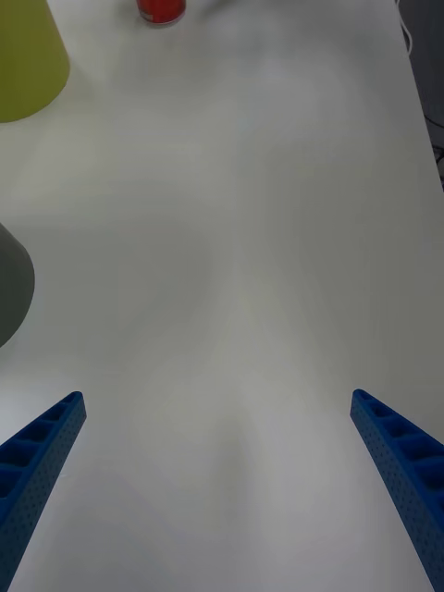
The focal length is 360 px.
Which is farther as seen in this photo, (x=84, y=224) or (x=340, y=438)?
(x=84, y=224)

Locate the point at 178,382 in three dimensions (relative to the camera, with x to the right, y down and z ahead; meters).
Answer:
(-0.040, 0.079, 0.338)

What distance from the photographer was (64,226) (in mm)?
399

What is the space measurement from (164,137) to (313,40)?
23.3cm

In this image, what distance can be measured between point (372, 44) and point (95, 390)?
521 millimetres

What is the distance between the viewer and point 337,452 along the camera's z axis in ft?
1.006

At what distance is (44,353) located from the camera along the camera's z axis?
35.8cm

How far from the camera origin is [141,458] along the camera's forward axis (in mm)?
322

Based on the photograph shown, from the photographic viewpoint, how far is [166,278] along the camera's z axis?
36.8 centimetres

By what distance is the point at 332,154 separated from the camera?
0.401 metres

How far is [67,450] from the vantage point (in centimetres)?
14.4

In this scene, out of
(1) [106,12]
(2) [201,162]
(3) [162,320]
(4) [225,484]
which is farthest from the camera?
(1) [106,12]

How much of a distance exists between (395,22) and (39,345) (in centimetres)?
58.0

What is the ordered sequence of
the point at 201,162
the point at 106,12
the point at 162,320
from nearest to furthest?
the point at 162,320, the point at 201,162, the point at 106,12

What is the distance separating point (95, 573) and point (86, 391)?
0.489 ft

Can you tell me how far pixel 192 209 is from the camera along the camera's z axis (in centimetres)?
39.1

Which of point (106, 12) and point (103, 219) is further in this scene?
point (106, 12)

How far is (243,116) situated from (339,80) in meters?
0.127

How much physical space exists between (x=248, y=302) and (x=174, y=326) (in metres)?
0.075

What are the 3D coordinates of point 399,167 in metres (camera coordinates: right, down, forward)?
(0.192, -0.140, 0.389)

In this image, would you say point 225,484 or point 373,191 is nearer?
point 225,484

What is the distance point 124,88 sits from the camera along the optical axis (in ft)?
1.489

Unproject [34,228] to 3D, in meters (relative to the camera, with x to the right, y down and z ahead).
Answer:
(-0.207, -0.078, 0.402)
